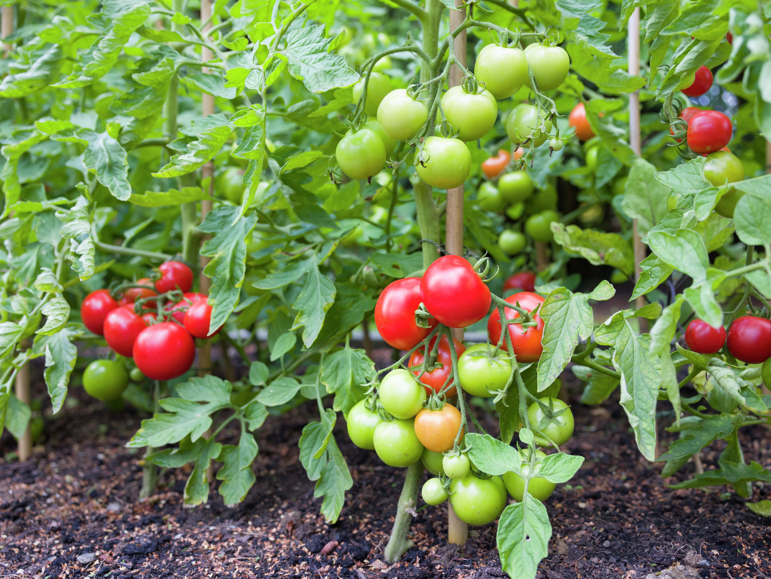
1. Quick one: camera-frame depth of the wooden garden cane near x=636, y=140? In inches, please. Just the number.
37.0
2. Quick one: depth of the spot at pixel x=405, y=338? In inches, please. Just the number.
27.2
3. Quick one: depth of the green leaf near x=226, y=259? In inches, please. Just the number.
29.8
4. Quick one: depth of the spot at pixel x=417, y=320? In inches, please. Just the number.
26.6
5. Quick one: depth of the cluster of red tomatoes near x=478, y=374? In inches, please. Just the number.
25.4
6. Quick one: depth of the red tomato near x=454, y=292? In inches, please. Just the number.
25.0
